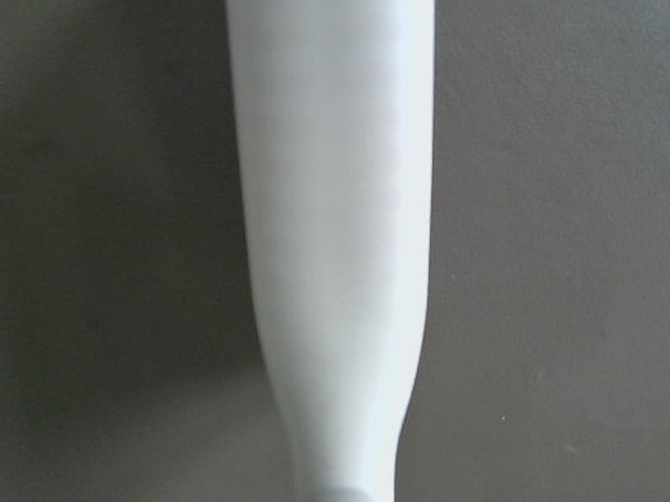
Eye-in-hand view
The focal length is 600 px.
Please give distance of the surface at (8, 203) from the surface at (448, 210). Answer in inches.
5.5 inches

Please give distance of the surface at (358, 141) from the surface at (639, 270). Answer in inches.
4.6 inches

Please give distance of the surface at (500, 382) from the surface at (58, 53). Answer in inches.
6.8 inches

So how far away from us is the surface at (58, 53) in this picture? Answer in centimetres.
17.9 centimetres

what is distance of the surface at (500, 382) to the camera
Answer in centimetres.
19.9 centimetres

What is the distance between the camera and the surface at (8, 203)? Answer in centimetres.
19.2 centimetres

